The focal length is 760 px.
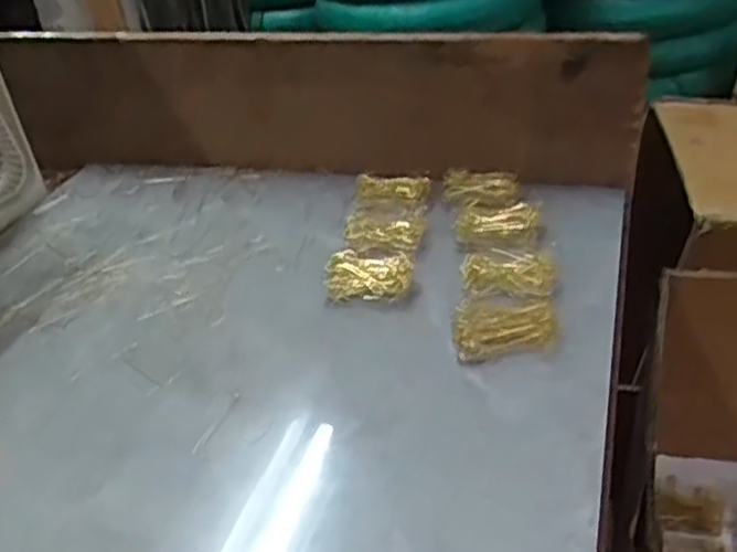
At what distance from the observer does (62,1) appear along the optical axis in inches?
65.89

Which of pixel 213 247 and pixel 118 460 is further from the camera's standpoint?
pixel 213 247

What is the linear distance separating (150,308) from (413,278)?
22.2cm

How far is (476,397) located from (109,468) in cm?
24.4

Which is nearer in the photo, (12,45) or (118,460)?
(118,460)

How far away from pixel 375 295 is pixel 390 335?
0.049 m

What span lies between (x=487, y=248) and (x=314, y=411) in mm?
228

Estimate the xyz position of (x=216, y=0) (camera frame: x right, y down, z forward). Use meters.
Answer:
(-0.335, -0.608, 1.671)

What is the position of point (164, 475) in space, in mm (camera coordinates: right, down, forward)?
(-128, 125, 476)

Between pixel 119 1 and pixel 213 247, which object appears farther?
pixel 119 1

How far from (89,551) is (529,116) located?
1.747 ft

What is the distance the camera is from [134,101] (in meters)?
0.851

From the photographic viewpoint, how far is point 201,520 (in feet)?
1.468

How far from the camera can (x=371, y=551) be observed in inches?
16.31

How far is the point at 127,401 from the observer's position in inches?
21.03

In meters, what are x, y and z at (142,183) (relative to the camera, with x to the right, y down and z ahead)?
(-0.249, -0.101, 0.833)

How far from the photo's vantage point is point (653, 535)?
0.485 m

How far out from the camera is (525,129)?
2.480ft

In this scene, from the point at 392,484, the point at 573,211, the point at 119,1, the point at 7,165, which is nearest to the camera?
the point at 392,484

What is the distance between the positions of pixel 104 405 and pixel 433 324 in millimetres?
243

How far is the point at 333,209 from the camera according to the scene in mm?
743

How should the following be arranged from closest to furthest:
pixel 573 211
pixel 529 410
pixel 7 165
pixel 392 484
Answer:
pixel 392 484, pixel 529 410, pixel 573 211, pixel 7 165

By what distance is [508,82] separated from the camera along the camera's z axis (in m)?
0.670
